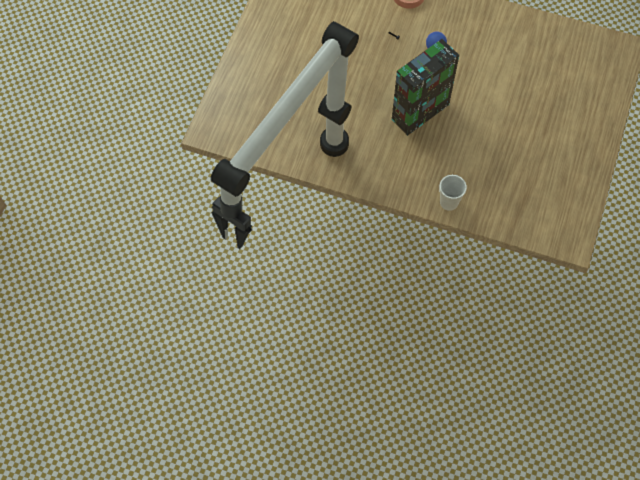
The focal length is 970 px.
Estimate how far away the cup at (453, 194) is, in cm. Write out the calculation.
True size ≈ 8.4 cm
Edges: (453, 175), (453, 209)
Size in pixels = 209 - 175 = 34 px
Distance = focal length × true size / size in pixels = 970 × 8.4 / 34 = 239.6 cm
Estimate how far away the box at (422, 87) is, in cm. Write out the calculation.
True size ≈ 20.9 cm
Edges: (392, 110), (457, 62)
Size in pixels = √((457 - 392)² + (110 - 62)²) = 81 px
Distance = focal length × true size / size in pixels = 970 × 20.9 / 81 = 250.3 cm
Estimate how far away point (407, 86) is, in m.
2.33
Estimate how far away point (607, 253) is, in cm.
337.4
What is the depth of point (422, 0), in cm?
266.9
